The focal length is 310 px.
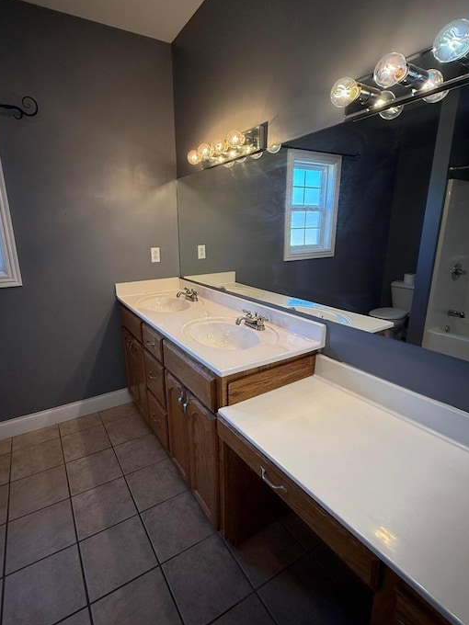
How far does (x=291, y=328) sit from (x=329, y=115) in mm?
886

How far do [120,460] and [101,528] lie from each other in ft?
1.47

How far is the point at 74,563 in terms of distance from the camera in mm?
1305

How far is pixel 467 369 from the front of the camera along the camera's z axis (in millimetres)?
972

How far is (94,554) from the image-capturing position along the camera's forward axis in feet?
4.41

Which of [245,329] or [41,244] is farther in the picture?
[41,244]

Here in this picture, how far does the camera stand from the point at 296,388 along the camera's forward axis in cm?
132

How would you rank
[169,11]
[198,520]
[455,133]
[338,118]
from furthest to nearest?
[169,11] > [198,520] > [338,118] > [455,133]

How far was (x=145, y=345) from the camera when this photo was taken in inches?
72.6

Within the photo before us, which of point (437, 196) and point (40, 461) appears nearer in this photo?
point (437, 196)

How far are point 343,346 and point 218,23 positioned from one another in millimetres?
1836

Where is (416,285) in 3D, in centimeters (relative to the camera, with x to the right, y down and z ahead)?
(59, -9, 108)

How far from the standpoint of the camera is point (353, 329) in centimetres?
127

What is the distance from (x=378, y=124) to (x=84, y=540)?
6.83 ft

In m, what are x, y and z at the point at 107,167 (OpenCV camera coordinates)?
(-0.87, -0.98, 2.08)

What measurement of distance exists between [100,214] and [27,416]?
1.51 meters

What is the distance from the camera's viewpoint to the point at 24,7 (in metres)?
1.68

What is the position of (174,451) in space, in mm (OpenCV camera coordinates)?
(-342, 774, 1727)

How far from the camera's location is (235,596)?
4.00 feet

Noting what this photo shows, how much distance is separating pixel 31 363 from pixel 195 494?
142cm

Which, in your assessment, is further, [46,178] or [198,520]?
[46,178]

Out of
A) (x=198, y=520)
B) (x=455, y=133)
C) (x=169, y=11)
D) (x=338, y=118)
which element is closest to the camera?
(x=455, y=133)

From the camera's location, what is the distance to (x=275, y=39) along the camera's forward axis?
141 centimetres
